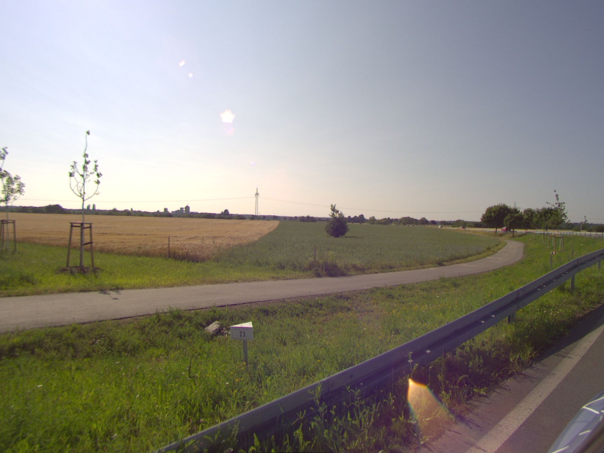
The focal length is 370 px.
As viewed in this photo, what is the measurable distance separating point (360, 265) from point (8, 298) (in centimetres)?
1505

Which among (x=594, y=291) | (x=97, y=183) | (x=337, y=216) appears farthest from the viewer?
(x=337, y=216)

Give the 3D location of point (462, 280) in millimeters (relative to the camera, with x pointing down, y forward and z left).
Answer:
(2246, 16366, -6946)

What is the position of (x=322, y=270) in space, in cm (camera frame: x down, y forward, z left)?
(187, 1657, -90)

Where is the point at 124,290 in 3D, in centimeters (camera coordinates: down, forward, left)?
(166, 992, 474)

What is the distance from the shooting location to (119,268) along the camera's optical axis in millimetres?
14367

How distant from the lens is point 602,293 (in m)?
8.08

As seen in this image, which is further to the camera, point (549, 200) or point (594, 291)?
point (549, 200)

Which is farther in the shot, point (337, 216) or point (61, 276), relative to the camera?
point (337, 216)

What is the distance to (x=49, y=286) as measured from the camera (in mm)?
9836

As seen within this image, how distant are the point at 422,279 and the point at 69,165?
14.7 meters

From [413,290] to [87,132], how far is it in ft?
44.1

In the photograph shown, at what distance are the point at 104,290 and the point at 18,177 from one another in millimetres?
15286

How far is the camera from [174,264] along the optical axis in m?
17.1

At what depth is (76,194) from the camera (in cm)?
1340

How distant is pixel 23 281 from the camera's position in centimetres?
999

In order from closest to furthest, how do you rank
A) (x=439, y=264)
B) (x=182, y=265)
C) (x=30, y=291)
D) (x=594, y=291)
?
(x=594, y=291) → (x=30, y=291) → (x=182, y=265) → (x=439, y=264)

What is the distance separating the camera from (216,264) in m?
17.5

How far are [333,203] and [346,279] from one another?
61.8m

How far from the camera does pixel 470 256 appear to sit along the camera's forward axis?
116 feet

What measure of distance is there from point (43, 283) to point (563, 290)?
1308 cm

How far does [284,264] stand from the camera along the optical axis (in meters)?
18.0

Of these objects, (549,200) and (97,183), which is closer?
(97,183)
